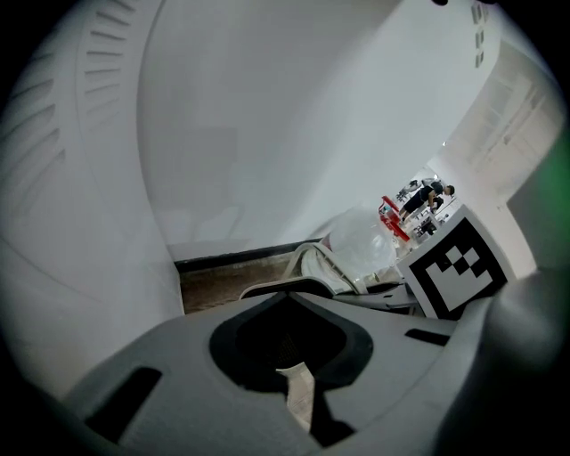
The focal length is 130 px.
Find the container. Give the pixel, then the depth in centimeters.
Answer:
(303, 266), 69.9 centimeters

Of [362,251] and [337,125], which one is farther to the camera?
[362,251]

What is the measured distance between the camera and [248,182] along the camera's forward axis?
27.4 cm

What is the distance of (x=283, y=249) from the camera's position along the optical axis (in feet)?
2.305

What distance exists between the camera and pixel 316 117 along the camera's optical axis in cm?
20.4

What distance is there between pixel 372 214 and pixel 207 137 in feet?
1.865

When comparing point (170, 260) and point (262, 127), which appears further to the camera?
point (170, 260)

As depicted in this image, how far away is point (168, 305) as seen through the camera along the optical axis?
249 millimetres

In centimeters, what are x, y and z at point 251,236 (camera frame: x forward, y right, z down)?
(47.1, -11.3, 3.0)

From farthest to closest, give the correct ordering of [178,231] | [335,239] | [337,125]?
[335,239] > [178,231] > [337,125]

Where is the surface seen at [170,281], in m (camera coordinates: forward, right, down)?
(0.307, -0.326, 0.157)

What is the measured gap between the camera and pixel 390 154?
1.244ft

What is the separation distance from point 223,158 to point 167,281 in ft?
1.129

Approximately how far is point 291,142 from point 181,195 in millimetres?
239

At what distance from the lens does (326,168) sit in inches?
13.16

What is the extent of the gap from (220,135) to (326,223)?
1.959 feet

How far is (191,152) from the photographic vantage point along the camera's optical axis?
17.2 centimetres

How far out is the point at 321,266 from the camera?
0.605m
